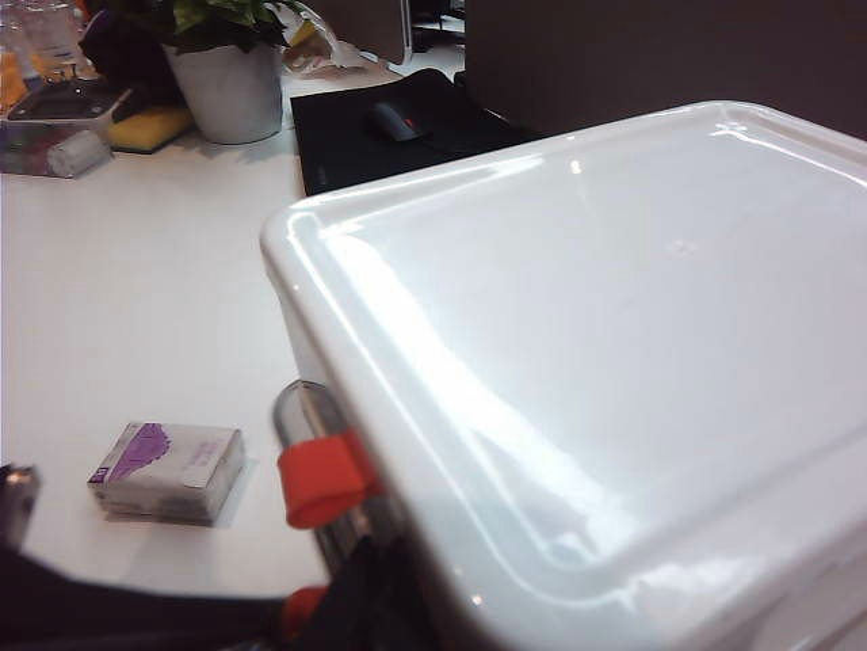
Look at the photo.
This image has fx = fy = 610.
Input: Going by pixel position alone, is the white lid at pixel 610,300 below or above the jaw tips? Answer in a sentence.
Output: In the image, the white lid at pixel 610,300 is above the jaw tips.
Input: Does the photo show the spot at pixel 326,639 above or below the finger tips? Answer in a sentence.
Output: The spot at pixel 326,639 appears below the finger tips in the photo.
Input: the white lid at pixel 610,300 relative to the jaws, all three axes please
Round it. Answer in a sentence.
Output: In the end effector's own frame, reaching the white lid at pixel 610,300 takes a move of 4 cm right, 2 cm up and 4 cm forward.
